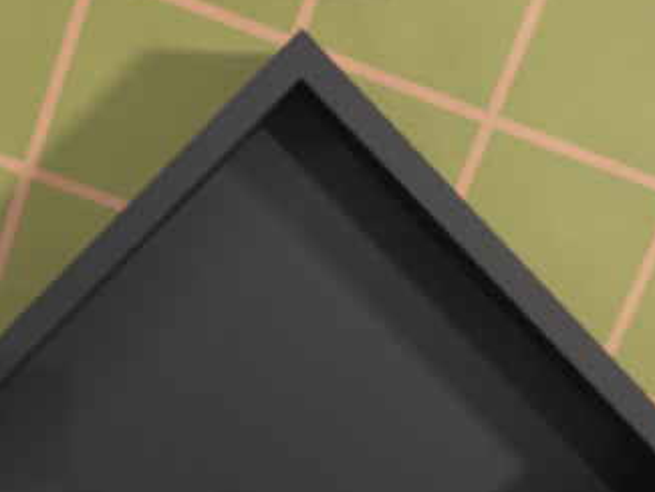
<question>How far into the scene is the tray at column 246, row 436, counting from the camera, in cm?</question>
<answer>22.3 cm</answer>
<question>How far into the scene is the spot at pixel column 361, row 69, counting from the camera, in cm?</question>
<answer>22.2 cm</answer>
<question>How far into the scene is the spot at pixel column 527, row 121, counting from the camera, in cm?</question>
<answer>22.6 cm</answer>
